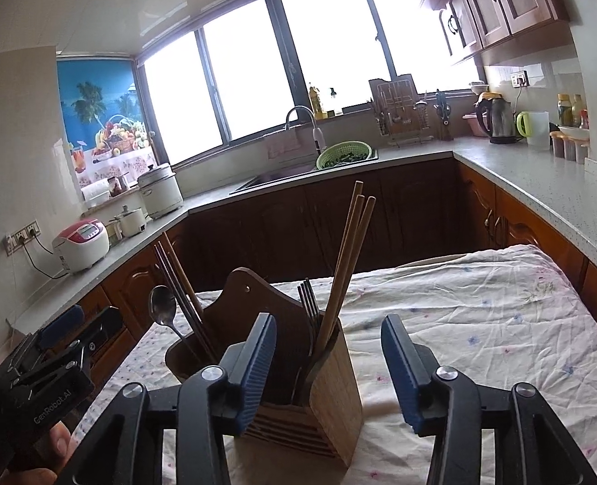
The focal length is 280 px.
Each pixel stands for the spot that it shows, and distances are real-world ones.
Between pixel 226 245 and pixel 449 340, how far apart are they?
1.41 meters

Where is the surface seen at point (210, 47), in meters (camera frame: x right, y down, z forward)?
(-0.757, -1.574, 1.792)

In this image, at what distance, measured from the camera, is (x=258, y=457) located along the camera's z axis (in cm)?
22.9

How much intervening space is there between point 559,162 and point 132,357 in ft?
4.22

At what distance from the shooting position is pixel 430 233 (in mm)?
1240

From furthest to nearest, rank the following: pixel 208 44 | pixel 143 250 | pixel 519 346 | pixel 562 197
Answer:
pixel 208 44 > pixel 143 250 > pixel 562 197 > pixel 519 346

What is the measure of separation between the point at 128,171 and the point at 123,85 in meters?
0.80

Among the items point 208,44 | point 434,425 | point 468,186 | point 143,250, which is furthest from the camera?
point 208,44

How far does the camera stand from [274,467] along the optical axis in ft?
0.70

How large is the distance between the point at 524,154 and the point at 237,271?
108.1cm

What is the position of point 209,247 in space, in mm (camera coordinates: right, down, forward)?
(-529, 25, 1605)

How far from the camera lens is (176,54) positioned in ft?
6.07

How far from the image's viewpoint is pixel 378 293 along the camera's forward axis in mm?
426

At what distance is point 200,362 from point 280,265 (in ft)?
4.29

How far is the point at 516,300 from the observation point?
297 mm

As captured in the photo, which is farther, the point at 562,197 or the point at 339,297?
the point at 562,197

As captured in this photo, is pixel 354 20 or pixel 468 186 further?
pixel 354 20

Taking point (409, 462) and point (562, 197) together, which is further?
point (562, 197)

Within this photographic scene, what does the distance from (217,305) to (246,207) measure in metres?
1.23

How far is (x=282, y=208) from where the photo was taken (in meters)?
1.39

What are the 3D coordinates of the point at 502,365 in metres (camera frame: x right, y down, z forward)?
(0.221, 0.137, 0.226)

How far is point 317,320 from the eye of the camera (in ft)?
0.65

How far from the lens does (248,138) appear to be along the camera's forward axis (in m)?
2.02
